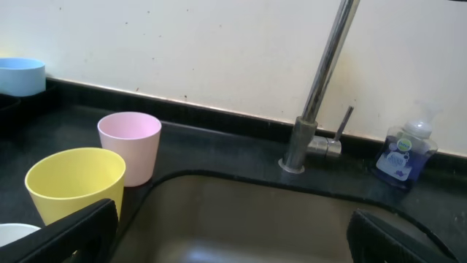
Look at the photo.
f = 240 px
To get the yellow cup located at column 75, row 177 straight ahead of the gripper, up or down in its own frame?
Down.

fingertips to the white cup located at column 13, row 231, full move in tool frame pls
Left: 21.8 centimeters, down: 12.2 centimeters, forward: 8.4 centimeters.

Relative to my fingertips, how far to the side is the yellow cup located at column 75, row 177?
Left: 17.1 centimeters.

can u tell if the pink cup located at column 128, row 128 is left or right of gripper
Left.

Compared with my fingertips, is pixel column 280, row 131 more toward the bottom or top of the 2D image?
Top.

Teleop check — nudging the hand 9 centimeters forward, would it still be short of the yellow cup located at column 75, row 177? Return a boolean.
True

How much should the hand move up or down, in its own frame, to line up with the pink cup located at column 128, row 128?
Down: 7.8 centimeters.

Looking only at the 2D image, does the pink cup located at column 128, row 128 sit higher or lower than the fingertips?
Higher.

